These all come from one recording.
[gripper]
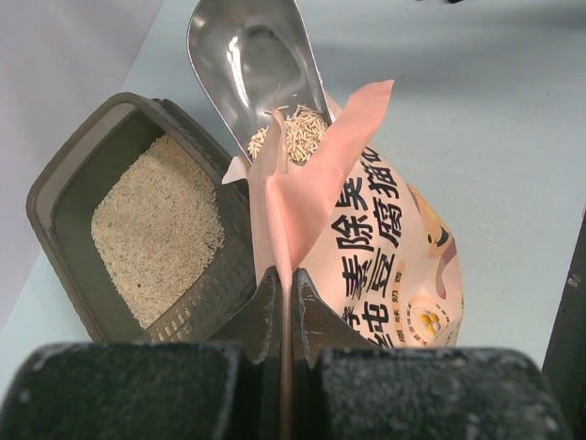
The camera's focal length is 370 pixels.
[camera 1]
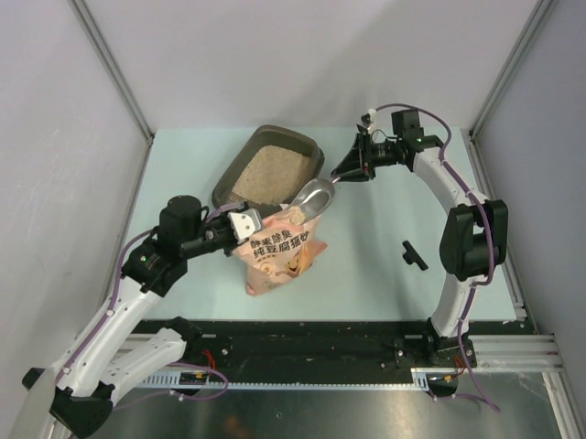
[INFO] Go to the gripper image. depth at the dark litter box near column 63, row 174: 50.1 cm
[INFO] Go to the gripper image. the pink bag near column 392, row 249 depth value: 21.3 cm
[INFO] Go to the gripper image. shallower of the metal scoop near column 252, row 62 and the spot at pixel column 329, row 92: The metal scoop near column 252, row 62
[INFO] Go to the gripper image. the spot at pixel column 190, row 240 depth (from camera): 48.8 cm
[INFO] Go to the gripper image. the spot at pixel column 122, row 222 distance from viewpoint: 54.8 cm
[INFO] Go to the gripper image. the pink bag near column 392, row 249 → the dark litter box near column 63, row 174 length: 47.8 cm
